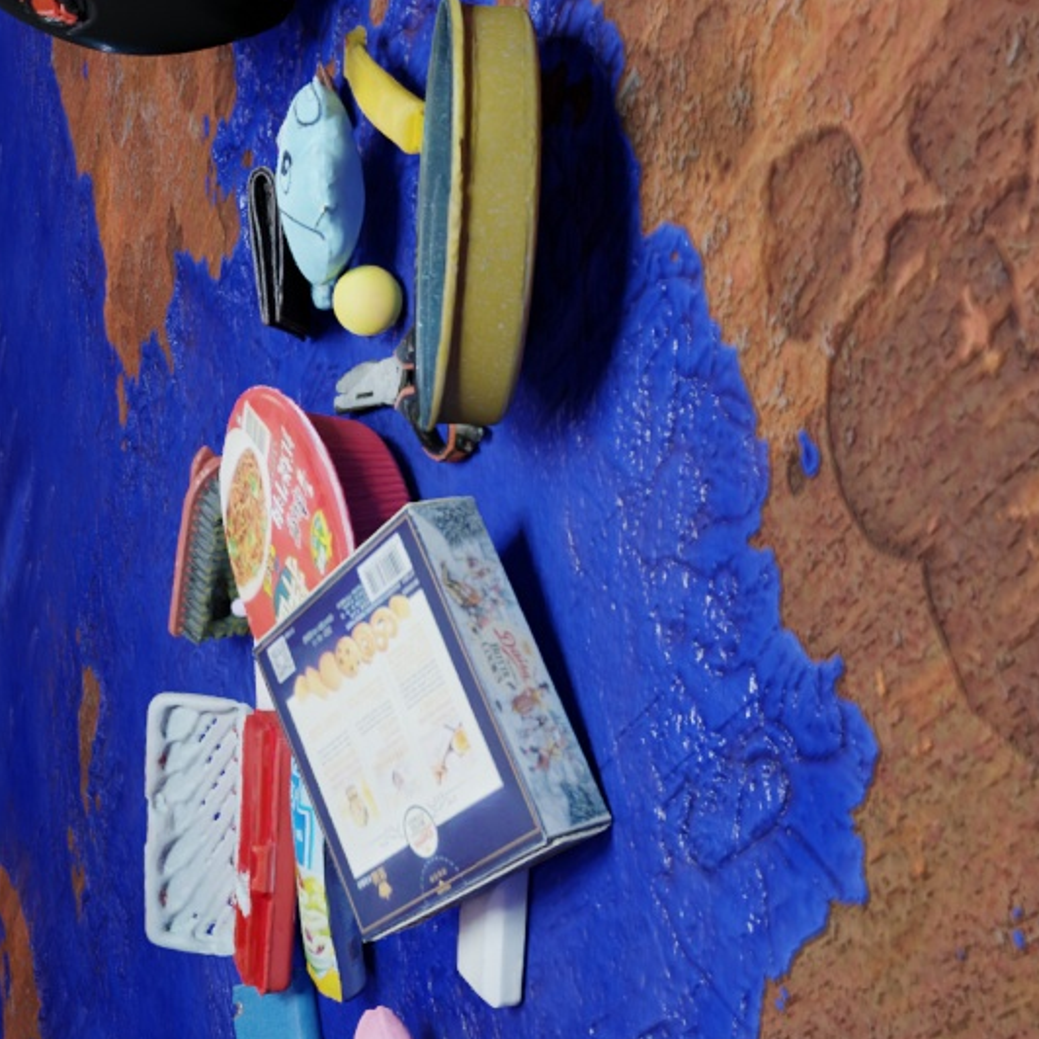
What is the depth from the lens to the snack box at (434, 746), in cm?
93.4
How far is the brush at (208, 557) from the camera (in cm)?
135.3
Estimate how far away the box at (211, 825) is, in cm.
129.3
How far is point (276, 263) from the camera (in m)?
1.126
